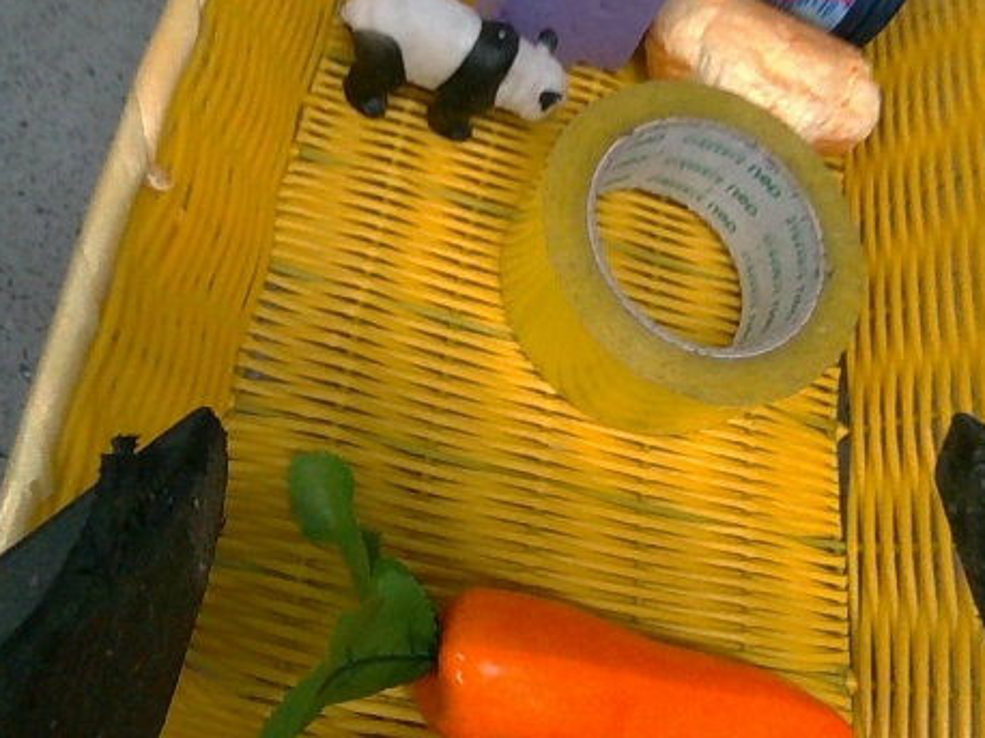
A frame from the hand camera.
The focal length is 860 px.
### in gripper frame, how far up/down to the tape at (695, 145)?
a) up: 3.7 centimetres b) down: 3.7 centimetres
b

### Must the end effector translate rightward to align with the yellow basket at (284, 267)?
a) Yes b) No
b

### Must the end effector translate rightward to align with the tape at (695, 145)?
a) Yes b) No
a

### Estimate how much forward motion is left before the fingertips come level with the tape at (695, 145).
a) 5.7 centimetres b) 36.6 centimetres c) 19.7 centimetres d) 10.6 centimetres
c

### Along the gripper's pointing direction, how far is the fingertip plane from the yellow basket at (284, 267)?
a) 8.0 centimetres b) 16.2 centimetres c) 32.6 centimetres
b

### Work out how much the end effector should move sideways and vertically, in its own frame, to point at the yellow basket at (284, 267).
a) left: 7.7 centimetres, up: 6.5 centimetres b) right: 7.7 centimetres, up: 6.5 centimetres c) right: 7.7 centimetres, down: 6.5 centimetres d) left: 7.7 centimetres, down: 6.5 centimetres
d

